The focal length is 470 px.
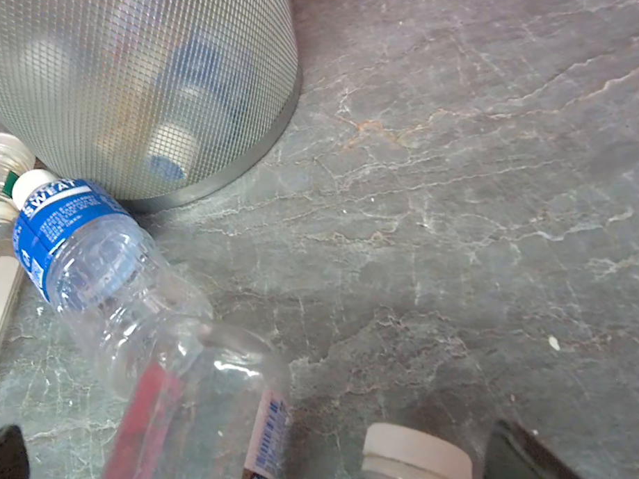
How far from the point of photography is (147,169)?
10.97 inches

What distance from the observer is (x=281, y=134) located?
1.096ft

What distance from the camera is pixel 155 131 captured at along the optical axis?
0.841 feet

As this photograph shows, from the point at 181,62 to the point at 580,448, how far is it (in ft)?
0.81

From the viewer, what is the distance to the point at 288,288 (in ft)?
0.90

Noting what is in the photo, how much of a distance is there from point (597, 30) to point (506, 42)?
56mm

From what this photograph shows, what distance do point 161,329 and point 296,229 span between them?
110mm

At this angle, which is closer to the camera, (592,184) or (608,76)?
(592,184)

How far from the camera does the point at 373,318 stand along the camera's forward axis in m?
0.26

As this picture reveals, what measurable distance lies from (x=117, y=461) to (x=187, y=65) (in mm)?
178

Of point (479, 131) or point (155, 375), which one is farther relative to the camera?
point (479, 131)

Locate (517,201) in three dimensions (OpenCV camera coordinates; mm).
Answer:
(109, -22, 284)

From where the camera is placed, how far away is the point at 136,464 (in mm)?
186

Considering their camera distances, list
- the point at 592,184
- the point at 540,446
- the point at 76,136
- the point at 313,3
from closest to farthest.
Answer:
the point at 540,446
the point at 76,136
the point at 592,184
the point at 313,3

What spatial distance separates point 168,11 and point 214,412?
170 mm

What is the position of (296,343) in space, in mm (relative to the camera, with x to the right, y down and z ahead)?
(-15, 51, 261)

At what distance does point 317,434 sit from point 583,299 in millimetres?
143

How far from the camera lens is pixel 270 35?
0.28 m

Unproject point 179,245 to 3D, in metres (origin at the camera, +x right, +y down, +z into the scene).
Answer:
(-0.094, 0.003, 0.300)

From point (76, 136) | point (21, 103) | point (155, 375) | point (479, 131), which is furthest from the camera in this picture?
point (479, 131)

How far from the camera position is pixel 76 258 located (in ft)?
0.74

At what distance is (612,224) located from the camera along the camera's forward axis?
10.68 inches

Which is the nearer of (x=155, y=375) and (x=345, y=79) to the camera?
(x=155, y=375)
